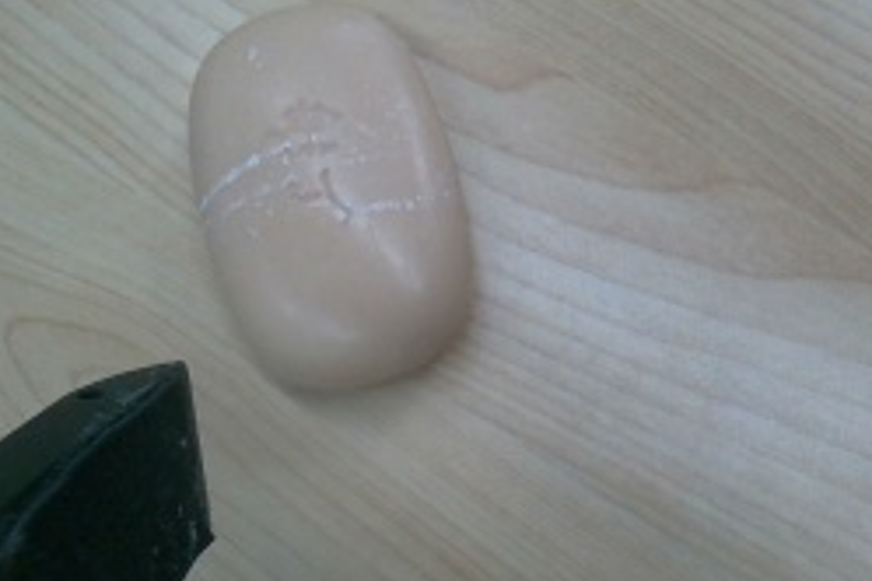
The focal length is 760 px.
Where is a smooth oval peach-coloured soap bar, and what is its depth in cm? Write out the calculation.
Pixel: (327, 197)
Edges: (283, 13), (377, 387)
Span in pixels = sqrt((377 - 283)^2 + (387 - 13)^2) = 386 px
Actual span ≈ 8.8 cm
Distance = focal length * actual span / span in pixels = 760 * 8.8 / 386 = 17.3 cm
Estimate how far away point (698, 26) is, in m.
0.19
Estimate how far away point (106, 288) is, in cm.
18.5
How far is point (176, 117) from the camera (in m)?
0.19
